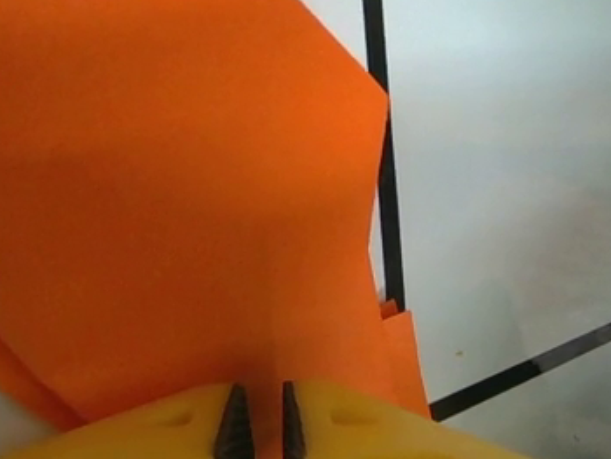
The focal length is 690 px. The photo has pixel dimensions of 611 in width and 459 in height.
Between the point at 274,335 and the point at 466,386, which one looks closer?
the point at 274,335

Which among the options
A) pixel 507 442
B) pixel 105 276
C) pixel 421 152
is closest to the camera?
pixel 105 276

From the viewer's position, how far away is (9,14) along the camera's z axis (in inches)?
2.55

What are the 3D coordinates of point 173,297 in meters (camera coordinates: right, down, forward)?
(-0.016, 0.008, 0.083)

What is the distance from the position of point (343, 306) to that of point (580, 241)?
65 millimetres

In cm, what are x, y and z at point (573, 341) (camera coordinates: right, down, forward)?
(5.2, 2.2, 14.3)

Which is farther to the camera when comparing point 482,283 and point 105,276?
point 482,283

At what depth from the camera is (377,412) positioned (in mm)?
83

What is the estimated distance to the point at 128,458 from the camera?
0.072m

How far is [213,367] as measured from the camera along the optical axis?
0.291 feet

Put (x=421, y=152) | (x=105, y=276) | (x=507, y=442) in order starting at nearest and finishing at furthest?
(x=105, y=276), (x=421, y=152), (x=507, y=442)

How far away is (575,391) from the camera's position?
0.145 meters

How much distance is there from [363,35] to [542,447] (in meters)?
0.088

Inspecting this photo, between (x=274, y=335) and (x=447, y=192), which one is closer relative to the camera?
(x=274, y=335)

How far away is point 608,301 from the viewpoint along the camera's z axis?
0.489ft

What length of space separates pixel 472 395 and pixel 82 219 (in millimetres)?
81

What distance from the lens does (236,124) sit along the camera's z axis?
0.083 meters

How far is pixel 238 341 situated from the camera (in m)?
0.090

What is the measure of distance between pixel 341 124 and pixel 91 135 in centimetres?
3.5

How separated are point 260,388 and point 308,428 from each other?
1.7 centimetres

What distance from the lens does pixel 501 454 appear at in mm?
75

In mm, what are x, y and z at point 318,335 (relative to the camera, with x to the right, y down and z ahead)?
(2, 14, 97)
